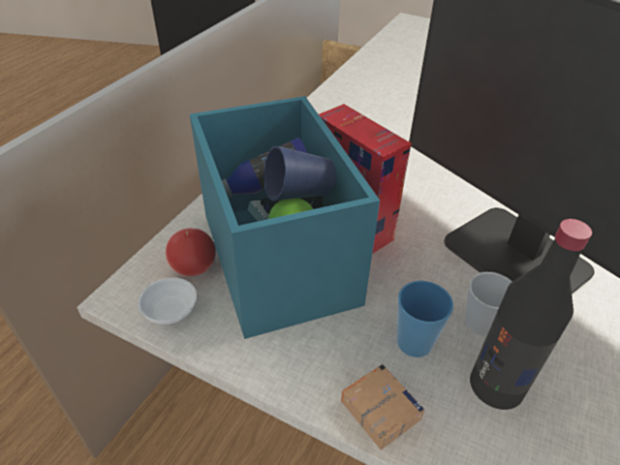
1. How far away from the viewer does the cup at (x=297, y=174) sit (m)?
Approximately 0.729 m
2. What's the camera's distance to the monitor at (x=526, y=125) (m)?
Approximately 0.783 m
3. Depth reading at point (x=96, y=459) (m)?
Approximately 1.431 m
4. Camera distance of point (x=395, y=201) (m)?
Approximately 0.862 m
